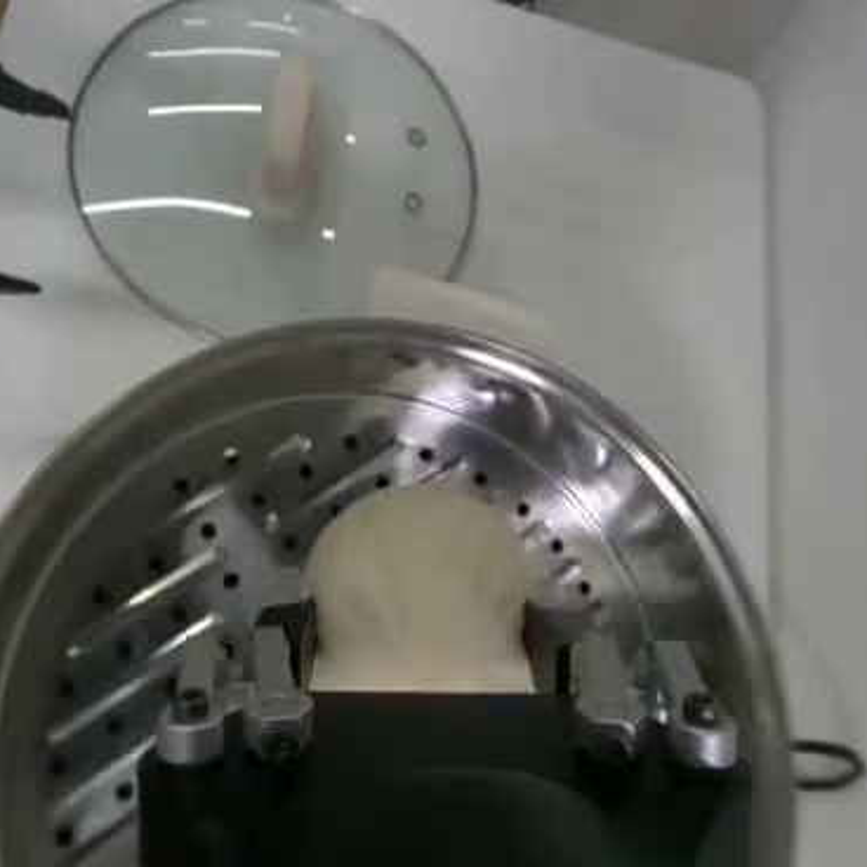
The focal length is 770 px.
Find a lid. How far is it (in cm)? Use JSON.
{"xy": [272, 154], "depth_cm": 46.9}
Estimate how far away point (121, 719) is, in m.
0.299
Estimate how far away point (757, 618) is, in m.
0.286
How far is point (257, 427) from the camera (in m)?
0.340
